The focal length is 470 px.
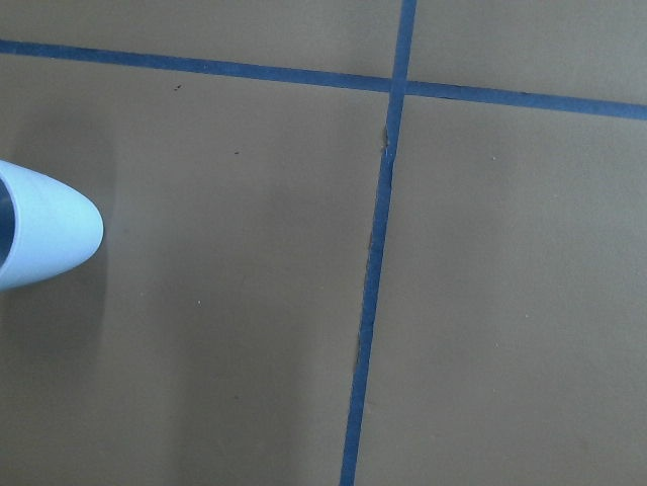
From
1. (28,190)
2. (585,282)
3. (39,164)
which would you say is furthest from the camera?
(39,164)

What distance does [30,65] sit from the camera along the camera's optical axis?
1.139ft

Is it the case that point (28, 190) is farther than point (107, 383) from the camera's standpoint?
No

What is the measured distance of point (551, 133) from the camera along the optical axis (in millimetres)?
326

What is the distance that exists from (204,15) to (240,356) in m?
0.25

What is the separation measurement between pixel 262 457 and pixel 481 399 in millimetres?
161

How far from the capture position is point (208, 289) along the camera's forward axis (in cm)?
33.8

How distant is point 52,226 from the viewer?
271 millimetres

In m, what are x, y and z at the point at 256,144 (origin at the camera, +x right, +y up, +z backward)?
(-0.049, 0.070, -0.337)

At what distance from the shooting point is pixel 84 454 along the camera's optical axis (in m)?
0.34

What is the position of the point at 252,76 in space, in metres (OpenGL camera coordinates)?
(-0.052, 0.119, -0.338)

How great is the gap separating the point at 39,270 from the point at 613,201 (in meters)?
0.37

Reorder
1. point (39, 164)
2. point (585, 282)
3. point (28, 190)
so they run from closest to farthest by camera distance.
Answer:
point (28, 190), point (585, 282), point (39, 164)

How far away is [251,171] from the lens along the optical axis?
0.34 metres

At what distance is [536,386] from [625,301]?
85 mm

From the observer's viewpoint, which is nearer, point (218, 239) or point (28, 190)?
point (28, 190)

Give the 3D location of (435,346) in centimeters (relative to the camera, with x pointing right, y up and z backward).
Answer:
(7.8, -7.4, -32.9)

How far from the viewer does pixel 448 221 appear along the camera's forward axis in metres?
0.33

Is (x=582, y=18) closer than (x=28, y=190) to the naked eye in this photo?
No

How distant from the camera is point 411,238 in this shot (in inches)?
13.02

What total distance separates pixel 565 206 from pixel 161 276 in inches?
11.47

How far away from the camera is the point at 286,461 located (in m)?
0.34

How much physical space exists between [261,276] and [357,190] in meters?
0.09
